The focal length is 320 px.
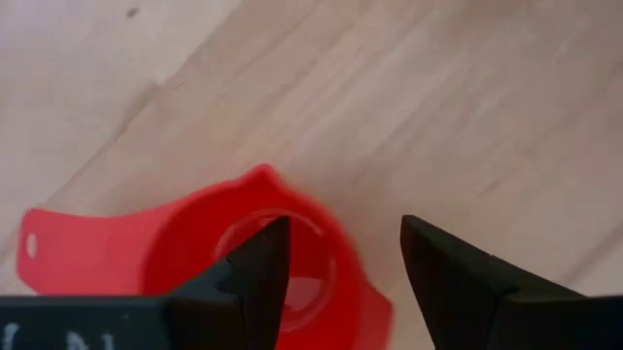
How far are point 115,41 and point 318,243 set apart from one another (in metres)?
0.135

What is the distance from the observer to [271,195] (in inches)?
5.45

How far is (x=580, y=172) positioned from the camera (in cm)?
13.1

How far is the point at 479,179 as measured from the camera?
134mm

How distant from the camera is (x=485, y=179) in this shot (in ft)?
0.440

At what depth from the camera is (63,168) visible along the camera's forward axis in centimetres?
15.0

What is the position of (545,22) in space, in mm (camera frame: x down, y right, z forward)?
(-66, 98, 132)

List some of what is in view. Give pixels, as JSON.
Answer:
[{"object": "red measuring cup", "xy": [195, 254]}]

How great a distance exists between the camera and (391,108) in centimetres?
13.7

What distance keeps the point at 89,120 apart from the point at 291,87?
9.9cm

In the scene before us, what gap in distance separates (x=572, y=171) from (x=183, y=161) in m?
0.170

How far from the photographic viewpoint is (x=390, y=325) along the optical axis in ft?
0.445

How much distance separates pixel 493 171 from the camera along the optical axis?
0.134 m

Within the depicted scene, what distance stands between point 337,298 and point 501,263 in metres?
0.082

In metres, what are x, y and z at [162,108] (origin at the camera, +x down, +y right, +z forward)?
(-0.033, -0.071, 0.146)
